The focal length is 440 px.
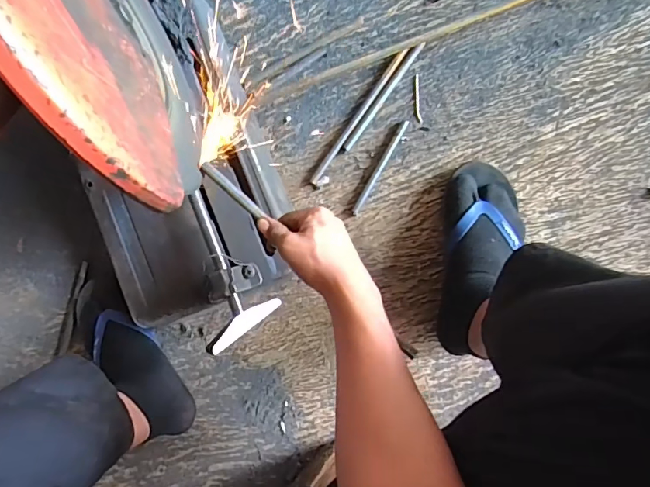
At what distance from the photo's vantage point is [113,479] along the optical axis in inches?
27.55

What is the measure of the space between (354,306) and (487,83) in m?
0.438

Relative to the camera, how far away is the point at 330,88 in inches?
26.08

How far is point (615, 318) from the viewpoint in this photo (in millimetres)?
258

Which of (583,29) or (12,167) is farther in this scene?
(12,167)

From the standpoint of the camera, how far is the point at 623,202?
1.990ft

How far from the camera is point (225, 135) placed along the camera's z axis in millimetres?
591

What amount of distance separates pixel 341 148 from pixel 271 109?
0.123m

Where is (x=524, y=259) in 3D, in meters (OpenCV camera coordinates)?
(0.184, 0.015, 0.408)

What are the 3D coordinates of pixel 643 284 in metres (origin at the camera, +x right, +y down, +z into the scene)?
(0.197, 0.025, 0.274)

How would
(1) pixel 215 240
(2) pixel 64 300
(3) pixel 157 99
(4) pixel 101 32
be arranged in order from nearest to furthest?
(4) pixel 101 32, (3) pixel 157 99, (1) pixel 215 240, (2) pixel 64 300

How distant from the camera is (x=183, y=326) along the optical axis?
681mm

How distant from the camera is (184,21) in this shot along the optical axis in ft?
2.024

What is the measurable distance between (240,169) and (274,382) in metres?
0.320

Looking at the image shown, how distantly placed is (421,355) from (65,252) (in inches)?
22.77

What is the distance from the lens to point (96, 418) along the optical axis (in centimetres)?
46.2

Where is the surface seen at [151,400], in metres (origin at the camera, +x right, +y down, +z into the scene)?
(-0.240, 0.217, 0.612)

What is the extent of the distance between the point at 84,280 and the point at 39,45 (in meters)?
0.530

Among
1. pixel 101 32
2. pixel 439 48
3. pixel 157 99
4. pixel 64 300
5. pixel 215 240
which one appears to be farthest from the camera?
pixel 64 300

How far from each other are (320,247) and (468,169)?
0.301 meters

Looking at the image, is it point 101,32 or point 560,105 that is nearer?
point 101,32

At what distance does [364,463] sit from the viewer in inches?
11.94

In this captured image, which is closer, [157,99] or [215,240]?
[157,99]
